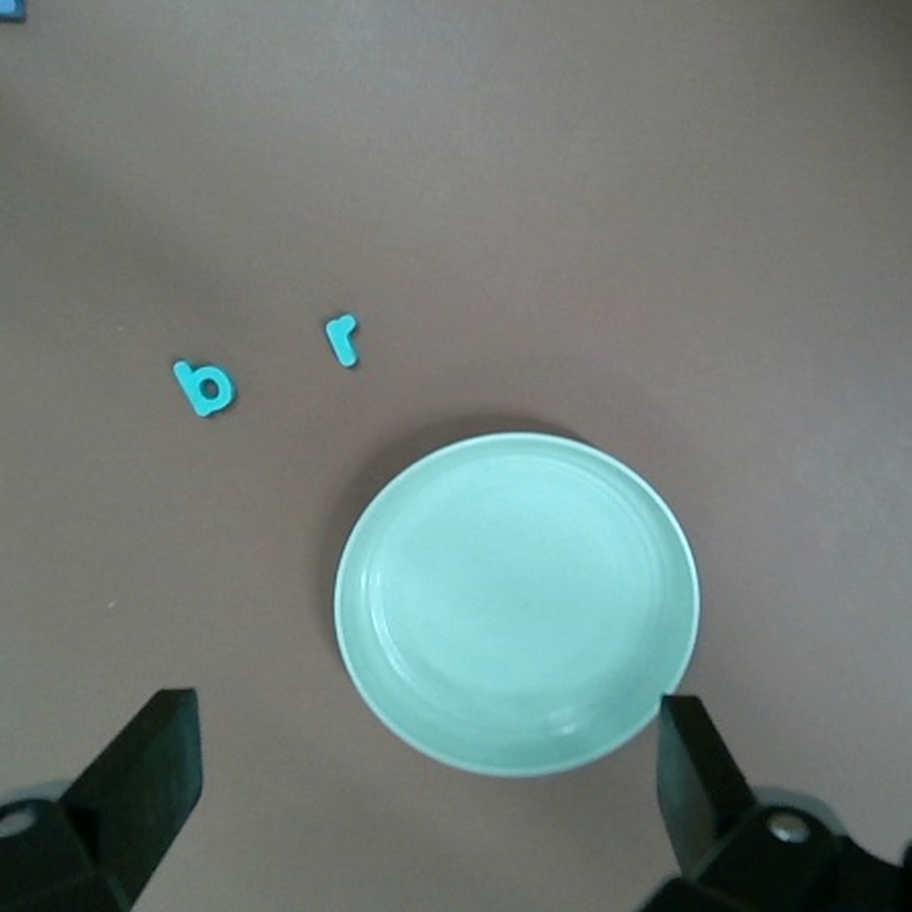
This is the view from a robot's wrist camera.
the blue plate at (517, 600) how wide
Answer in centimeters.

19.8 cm.

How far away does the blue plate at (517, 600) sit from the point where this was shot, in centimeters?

45.1 cm.

